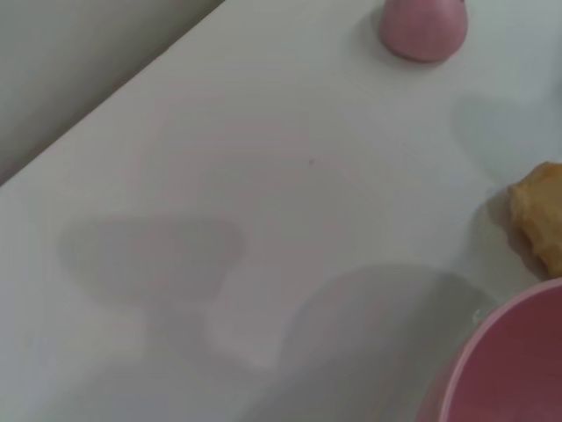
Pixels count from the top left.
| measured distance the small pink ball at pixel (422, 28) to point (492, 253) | 15.7 centimeters |
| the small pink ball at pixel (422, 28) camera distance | 36.6 centimeters |
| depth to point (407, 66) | 39.2 centimeters |
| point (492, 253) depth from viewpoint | 33.7 centimeters |
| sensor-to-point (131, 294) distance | 31.8 centimeters |
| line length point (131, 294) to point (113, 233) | 4.1 centimeters |
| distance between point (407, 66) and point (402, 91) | 2.3 centimeters |
